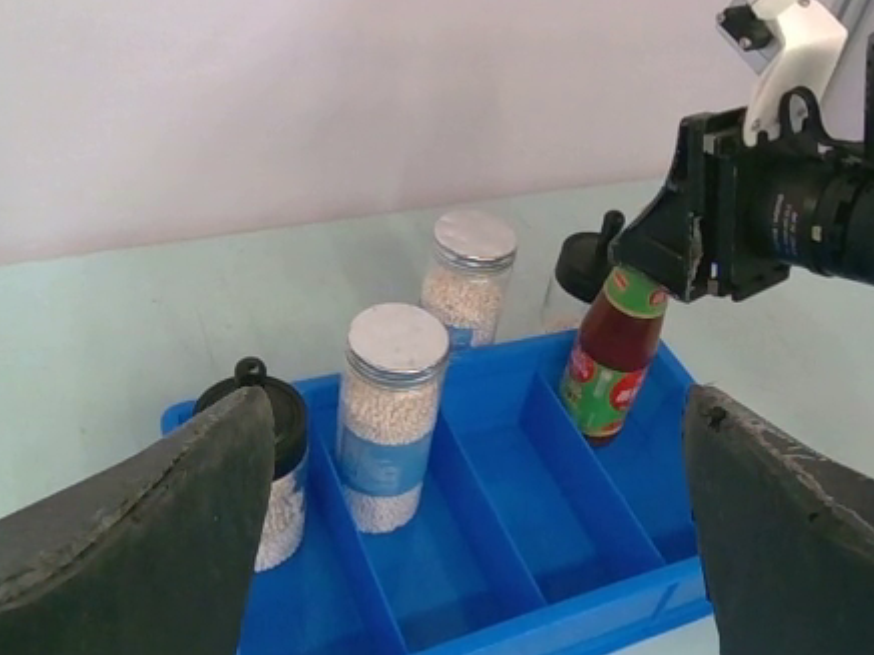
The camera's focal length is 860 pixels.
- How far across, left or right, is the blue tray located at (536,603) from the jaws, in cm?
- My estimate is 3.0 cm right.
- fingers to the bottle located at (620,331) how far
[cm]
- That's about 41.0 cm.
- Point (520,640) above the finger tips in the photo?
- No.
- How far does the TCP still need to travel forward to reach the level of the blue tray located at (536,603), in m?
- Approx. 0.097 m.
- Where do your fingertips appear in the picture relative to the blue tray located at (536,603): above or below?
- In the picture, the fingertips are above the blue tray located at (536,603).
